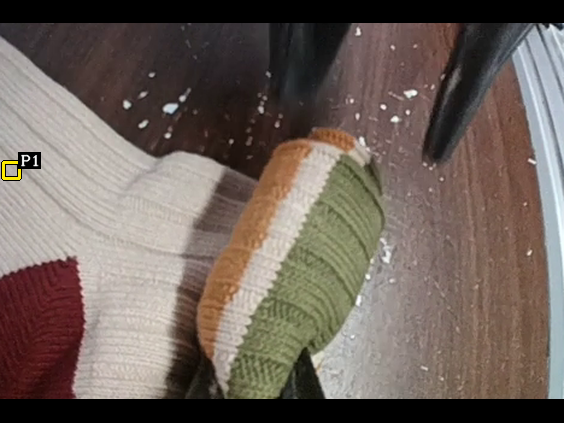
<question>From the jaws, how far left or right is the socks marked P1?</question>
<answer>7.1 cm to the left.</answer>
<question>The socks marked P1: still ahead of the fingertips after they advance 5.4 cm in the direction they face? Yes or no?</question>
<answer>No.</answer>
